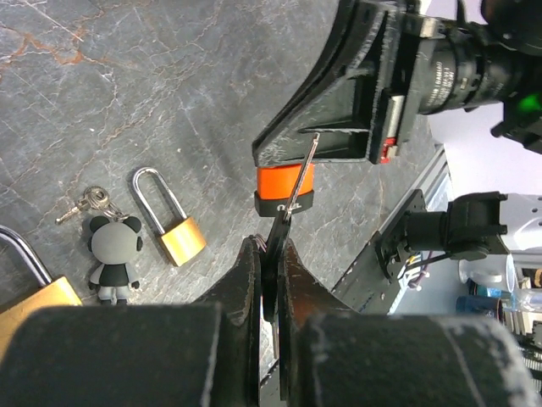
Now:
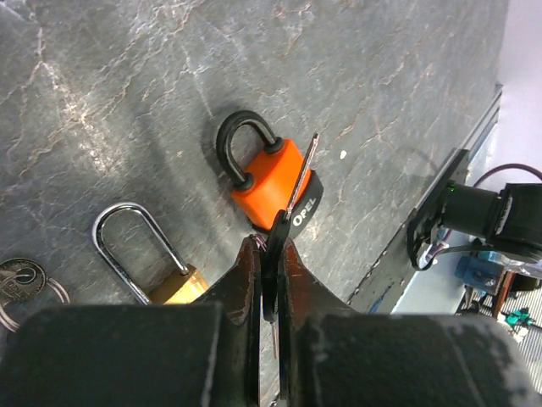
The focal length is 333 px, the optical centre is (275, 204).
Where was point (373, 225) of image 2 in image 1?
[335, 234]
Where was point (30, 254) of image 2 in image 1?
[102, 186]
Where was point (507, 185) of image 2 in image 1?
[449, 203]
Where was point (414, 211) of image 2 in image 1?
[378, 233]
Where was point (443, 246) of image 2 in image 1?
[424, 275]
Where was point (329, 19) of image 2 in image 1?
[264, 88]
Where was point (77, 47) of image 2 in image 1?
[130, 93]
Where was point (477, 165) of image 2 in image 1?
[439, 206]
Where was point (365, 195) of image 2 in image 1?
[320, 206]
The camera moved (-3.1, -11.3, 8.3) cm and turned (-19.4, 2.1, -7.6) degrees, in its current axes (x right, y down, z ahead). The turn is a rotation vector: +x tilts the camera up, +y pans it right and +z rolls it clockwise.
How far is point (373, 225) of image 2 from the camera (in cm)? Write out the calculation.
In image 1: (335, 234)
Lens distortion: small
Corrected for the turn = (335, 234) rotated by (19.4, -2.1, 7.6) degrees = (327, 127)
Disparity in y = 127 - 225 = -98 px
Pixels from centre = 127 - 204 = -77 px
Depth = (focal length * move down - pixels from centre * move ahead) / disparity = (333 * (-11.3) - (-77) * 8.3) / (-98) = (-3762.9 - (-639.1)) / (-98) = -3123.8 / (-98) = 31.9 cm
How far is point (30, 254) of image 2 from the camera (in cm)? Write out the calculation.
In image 1: (102, 186)
Lens distortion: small
Corrected for the turn = (102, 186) rotated by (19.4, -2.1, 7.6) degrees = (81, 37)
Disparity in y = 37 - 254 = -217 px
Pixels from centre = 37 - 204 = -167 px
Depth = (focal length * move down - pixels from centre * move ahead) / disparity = (333 * (-11.3) - (-167) * 8.3) / (-217) = (-3762.9 - (-1386.1)) / (-217) = -2376.8 / (-217) = 11.0 cm
